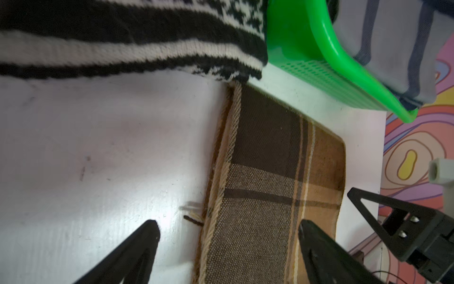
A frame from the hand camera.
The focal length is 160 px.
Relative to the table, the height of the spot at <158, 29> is 5.3 centimeters.
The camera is 15.7 centimeters above the table.
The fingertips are 7.9 centimeters off the table.
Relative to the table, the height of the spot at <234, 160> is 3.4 centimeters.
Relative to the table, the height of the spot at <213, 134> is 0.0 centimeters.
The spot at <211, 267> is 4.2 centimeters above the table.
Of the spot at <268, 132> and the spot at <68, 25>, the spot at <68, 25> is higher.
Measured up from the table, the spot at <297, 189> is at 3.3 centimeters.
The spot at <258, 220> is 3.7 centimeters above the table.
